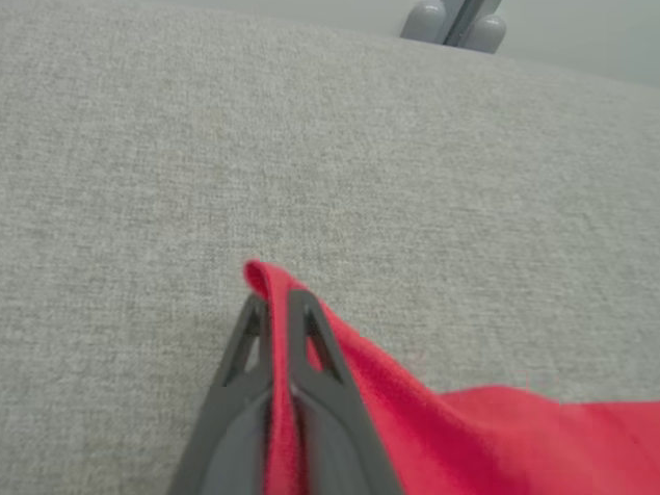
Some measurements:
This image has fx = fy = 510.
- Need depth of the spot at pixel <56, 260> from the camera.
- ~120 millimetres
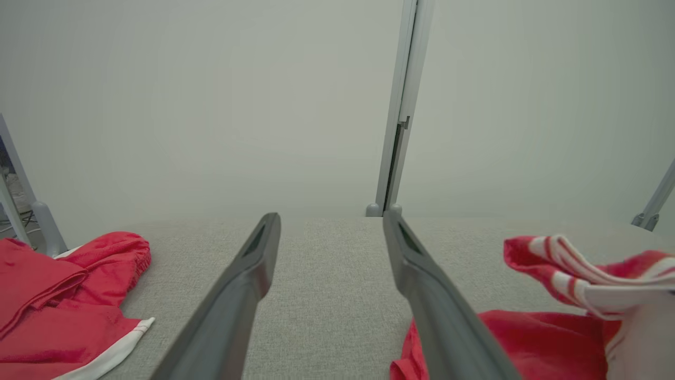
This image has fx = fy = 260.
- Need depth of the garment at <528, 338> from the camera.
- ~216 millimetres
